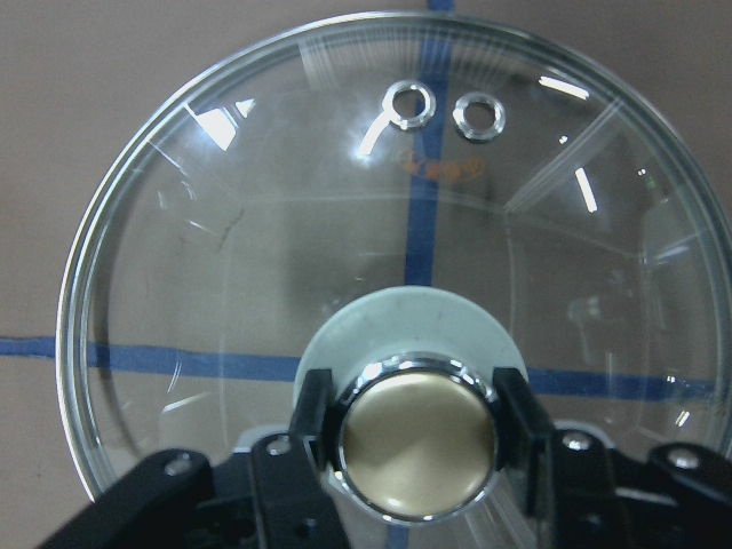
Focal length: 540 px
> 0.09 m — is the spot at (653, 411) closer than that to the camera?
Nope.
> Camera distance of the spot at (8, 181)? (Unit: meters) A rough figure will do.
0.20
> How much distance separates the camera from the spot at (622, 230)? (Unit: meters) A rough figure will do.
0.20
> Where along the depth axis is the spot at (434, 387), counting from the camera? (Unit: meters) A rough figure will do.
0.13
